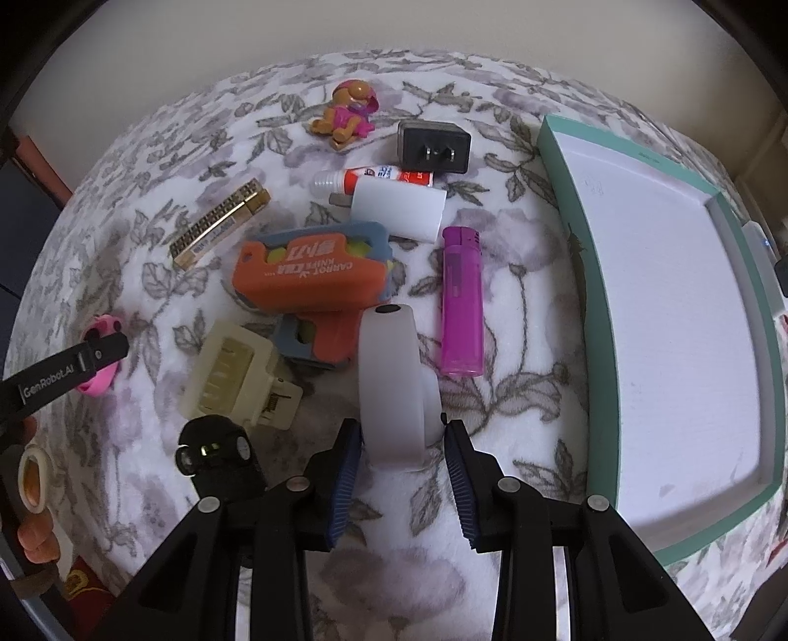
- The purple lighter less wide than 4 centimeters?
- yep
